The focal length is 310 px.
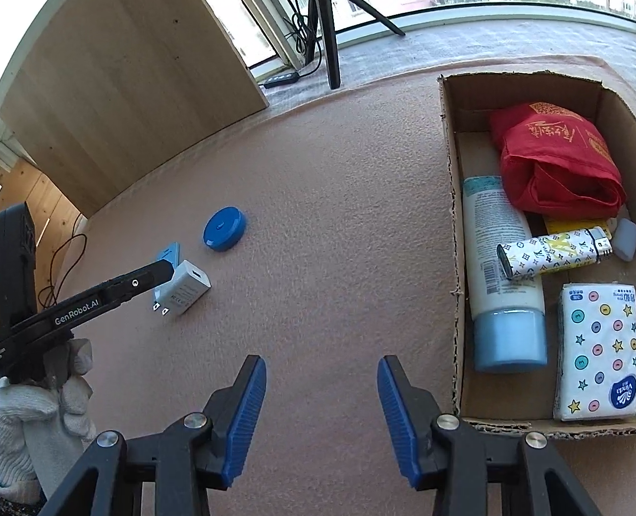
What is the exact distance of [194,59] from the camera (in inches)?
14.47

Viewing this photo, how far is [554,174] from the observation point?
14.3cm

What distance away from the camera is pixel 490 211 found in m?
0.177

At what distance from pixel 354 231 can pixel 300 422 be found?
15.5cm

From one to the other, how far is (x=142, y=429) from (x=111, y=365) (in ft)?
0.377

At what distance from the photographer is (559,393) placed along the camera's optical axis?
0.114 meters

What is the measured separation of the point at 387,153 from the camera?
0.920 ft

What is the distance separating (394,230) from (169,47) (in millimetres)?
434

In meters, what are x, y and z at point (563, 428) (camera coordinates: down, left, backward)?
(0.081, -0.122, -0.096)

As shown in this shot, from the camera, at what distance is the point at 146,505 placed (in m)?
0.196

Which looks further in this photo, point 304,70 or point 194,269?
point 304,70

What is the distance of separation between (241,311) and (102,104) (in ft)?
1.599

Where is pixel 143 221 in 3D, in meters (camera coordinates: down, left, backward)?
(-0.064, 0.280, -0.434)

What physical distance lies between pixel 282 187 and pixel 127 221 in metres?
0.339

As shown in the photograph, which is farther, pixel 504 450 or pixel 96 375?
pixel 96 375

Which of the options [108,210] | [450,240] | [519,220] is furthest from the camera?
[108,210]

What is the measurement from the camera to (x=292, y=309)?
0.785ft

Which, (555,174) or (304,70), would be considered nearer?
(555,174)

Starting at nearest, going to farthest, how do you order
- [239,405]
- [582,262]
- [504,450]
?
[504,450]
[239,405]
[582,262]

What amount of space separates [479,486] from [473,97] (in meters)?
0.277

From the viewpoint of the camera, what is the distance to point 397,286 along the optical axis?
0.697ft

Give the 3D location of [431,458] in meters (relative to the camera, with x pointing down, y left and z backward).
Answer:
(0.050, -0.029, -0.062)

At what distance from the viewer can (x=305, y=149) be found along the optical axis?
335 millimetres
